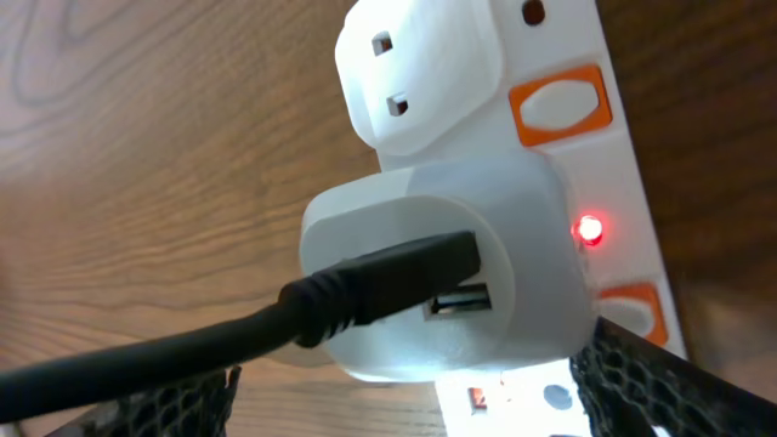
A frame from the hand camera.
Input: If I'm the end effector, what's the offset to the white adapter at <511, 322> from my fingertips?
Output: Right 2.5 centimetres, up 2.1 centimetres and back 1.1 centimetres
